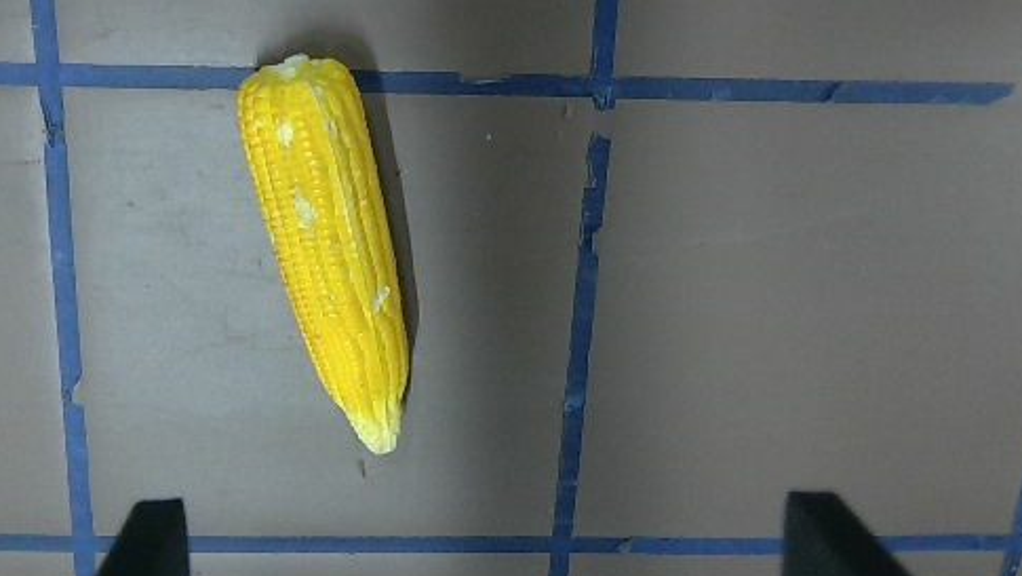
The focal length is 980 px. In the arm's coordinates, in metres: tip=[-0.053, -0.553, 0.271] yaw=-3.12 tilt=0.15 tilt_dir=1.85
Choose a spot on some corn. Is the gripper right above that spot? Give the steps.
Corn: at (300, 110)
Going straight down, the gripper lands at: (408, 140)
Offset right in the picture ≈ -0.043 m
Offset up in the picture ≈ 0.024 m
Picture right, in the arm's axes = (cos(yaw), sin(yaw)) = (cos(-3.12), sin(-3.12)) = (-1.000, -0.022)
Picture up, in the arm's axes = (-sin(yaw), cos(yaw)) = (0.022, -1.000)
Move = offset right · picture right + offset up · picture up = -0.043 · (-1.000, -0.022) + 0.024 · (0.022, -1.000) = (0.044, -0.023) m
Goal = tip + move = (-0.053, -0.553) + (0.044, -0.023) = (-0.009, -0.576) m
Length of the move = √(0.044² + (-0.023)²) = 0.050 m
Lined up (within 0.02 m)? 0.050 ≥ 0.02, so no
